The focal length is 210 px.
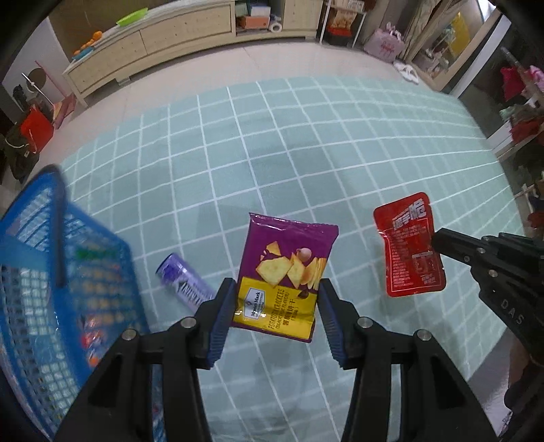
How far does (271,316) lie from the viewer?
0.099m

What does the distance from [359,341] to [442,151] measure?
28.9 centimetres

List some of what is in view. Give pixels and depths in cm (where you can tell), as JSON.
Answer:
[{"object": "purple gum tube", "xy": [185, 287], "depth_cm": 13.1}, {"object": "mat", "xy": [306, 153], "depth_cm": 18.6}, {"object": "packet", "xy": [408, 245], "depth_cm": 14.1}, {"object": "blue plastic basket", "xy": [51, 289]}]

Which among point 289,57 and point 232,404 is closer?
point 232,404

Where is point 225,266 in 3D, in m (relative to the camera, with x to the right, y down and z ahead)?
(-0.038, 0.028, 0.153)

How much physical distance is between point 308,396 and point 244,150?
8.62 inches

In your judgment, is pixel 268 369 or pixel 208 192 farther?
pixel 208 192

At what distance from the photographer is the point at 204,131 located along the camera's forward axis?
0.188m

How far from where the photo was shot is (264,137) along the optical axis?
18.9cm

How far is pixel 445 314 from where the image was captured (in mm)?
145

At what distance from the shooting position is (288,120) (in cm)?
19.7

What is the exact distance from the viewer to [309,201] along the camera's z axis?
0.172m

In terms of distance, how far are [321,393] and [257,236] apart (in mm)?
135

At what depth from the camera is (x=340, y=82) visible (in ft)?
0.742

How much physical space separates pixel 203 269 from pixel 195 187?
0.071 m

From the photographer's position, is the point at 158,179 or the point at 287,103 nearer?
the point at 158,179

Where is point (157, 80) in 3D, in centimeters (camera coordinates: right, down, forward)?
(-65.3, -82.2, 80.4)

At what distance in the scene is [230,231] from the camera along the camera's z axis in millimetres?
161
